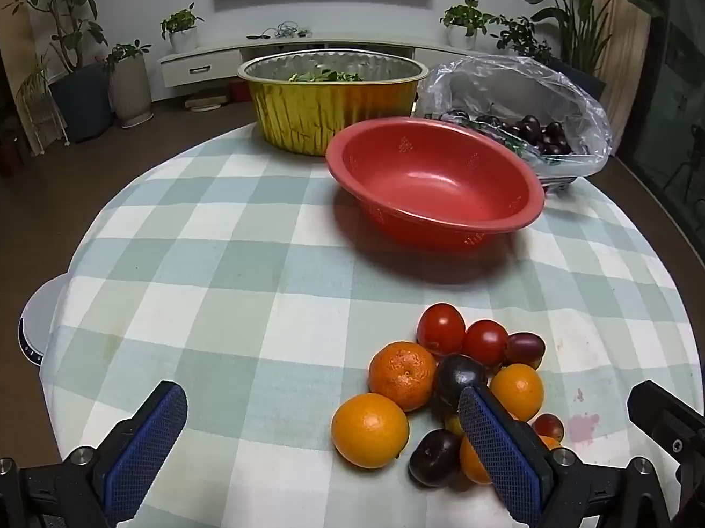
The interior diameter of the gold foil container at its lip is 22.4 centimetres.
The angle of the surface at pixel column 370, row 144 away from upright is 21 degrees.
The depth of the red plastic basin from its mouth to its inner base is 5.6 centimetres.
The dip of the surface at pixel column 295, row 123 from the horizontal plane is 81 degrees.
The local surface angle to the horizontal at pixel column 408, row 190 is 3 degrees.
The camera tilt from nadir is 44 degrees.
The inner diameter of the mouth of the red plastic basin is 17.8 centimetres.
